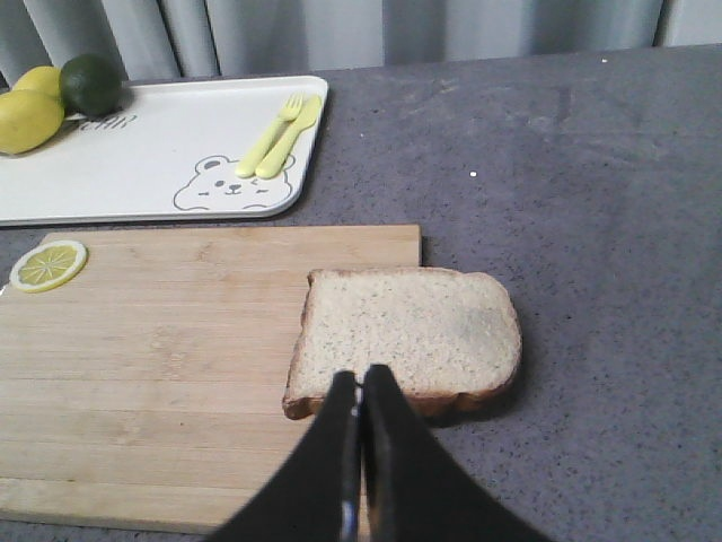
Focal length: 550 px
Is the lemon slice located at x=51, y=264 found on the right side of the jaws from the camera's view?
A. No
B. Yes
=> A
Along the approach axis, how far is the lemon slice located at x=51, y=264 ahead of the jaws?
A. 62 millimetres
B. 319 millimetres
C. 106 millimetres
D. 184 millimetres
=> B
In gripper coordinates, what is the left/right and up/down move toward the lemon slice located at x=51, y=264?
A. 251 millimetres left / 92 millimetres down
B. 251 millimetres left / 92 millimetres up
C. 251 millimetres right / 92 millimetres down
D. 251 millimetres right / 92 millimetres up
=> A
